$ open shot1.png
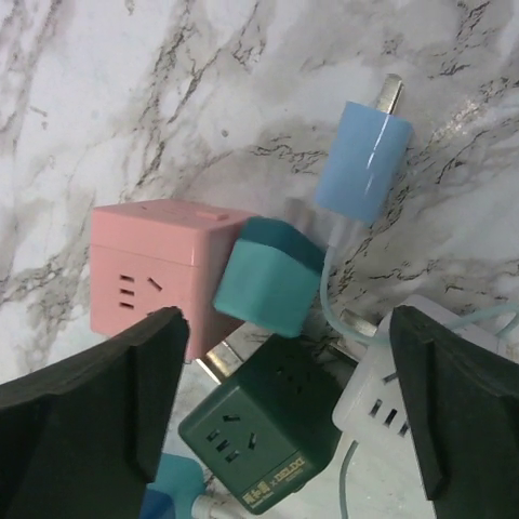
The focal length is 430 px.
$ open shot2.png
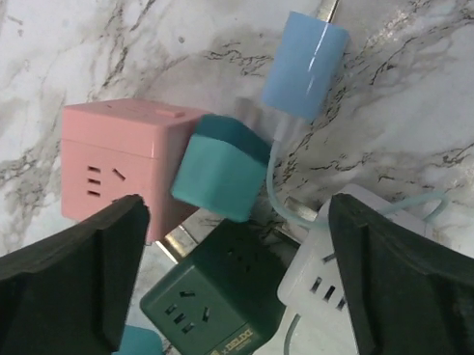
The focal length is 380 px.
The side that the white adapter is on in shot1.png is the right.
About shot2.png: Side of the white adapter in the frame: right.
